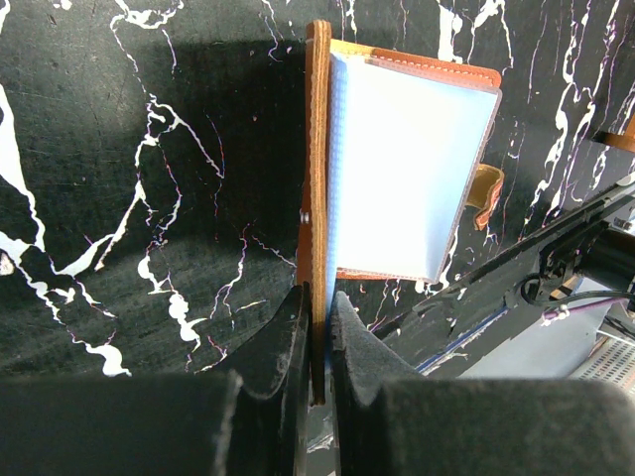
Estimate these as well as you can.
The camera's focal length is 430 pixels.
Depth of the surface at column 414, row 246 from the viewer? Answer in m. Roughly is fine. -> Approx. 0.19 metres
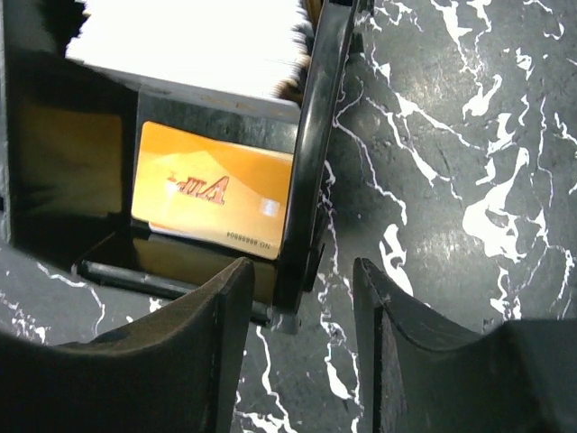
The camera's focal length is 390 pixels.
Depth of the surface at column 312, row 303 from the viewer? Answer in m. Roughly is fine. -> Approx. 0.23 metres
